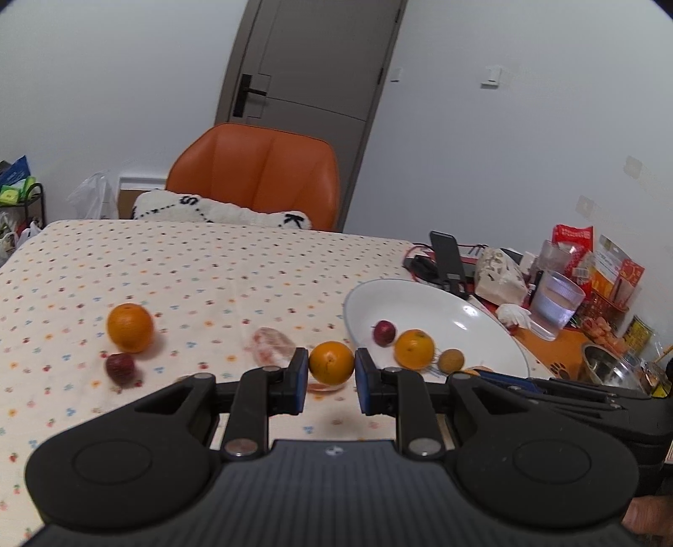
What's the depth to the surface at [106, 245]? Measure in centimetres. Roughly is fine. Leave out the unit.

35

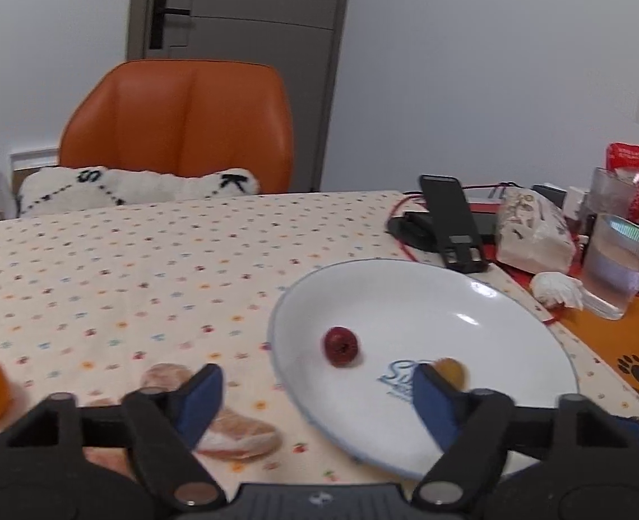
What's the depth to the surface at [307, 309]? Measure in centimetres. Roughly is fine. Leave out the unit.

29

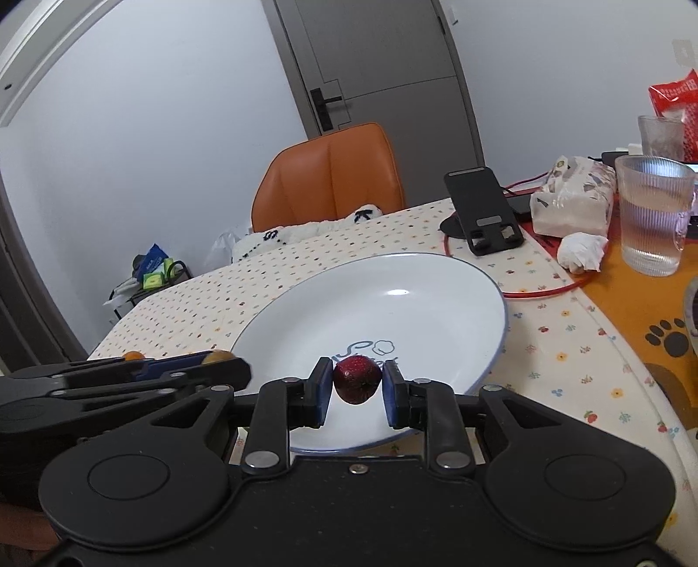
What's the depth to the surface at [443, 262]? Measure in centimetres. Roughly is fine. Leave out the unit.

27

